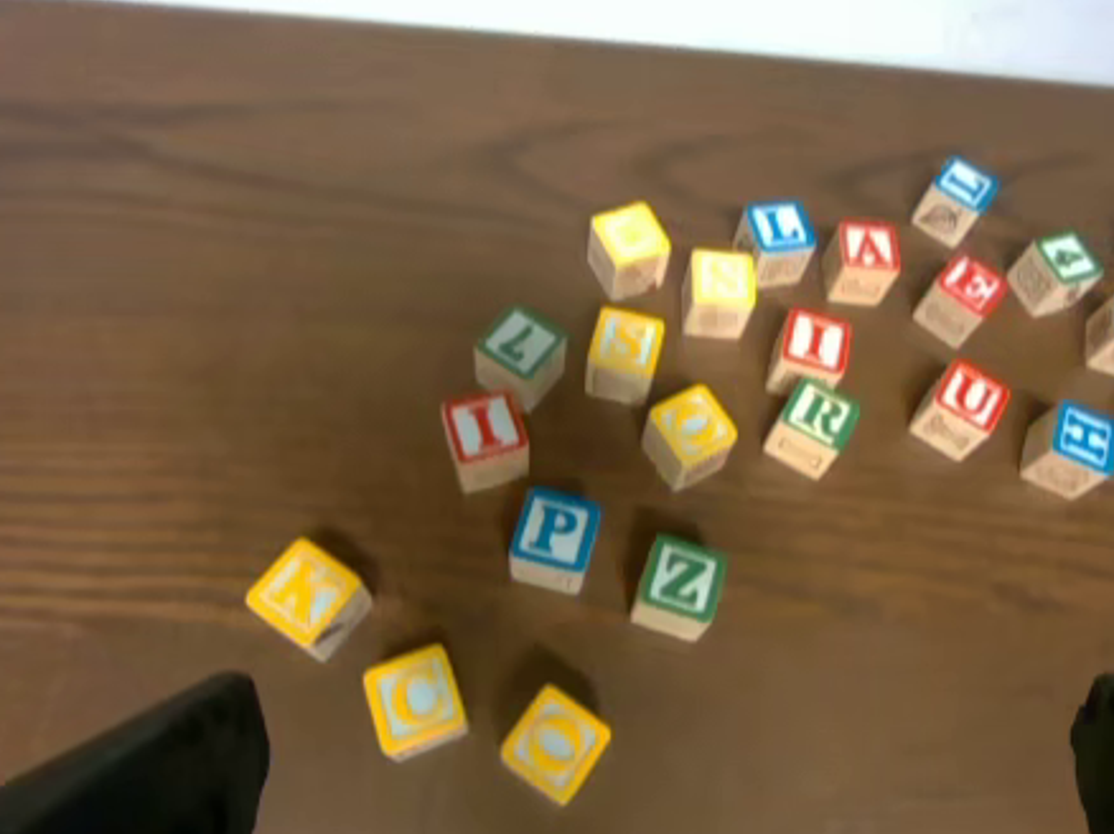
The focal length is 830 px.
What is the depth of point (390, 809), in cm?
30.1
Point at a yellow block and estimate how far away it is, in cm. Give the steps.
Pixel: (558, 743)
Opposite edges: (528, 782), (583, 709)
Size in pixels = √((583 − 528)² + (782 − 709)²) = 91 px
Physical size ≈ 3.1 cm
Distance = focal length × physical size ÷ size in pixels = 830 × 3.1 ÷ 91 = 28.3 cm
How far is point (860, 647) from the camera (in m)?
0.355
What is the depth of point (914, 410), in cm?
41.3
